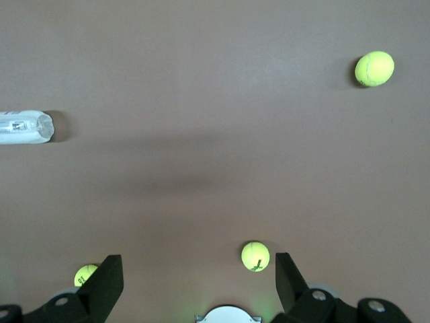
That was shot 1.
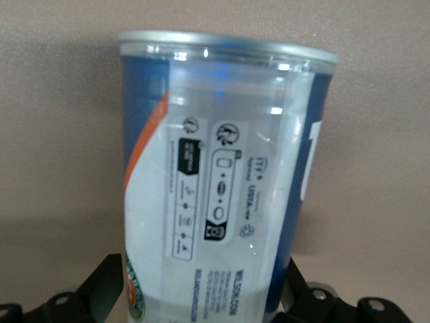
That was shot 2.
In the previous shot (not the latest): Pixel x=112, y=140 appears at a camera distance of 62.3 centimeters.
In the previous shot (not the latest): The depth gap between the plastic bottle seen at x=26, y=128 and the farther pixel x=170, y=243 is 13.1 centimeters.
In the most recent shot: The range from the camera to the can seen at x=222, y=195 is 7.9 centimeters.
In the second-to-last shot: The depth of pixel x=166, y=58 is 56.6 centimeters.
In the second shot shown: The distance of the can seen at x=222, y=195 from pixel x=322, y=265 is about 12.8 centimeters.
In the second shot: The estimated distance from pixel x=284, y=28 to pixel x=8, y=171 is 17.2 centimeters.
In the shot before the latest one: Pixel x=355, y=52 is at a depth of 54.0 centimeters.
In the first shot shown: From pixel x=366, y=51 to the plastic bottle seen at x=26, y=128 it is 73.9 centimeters.
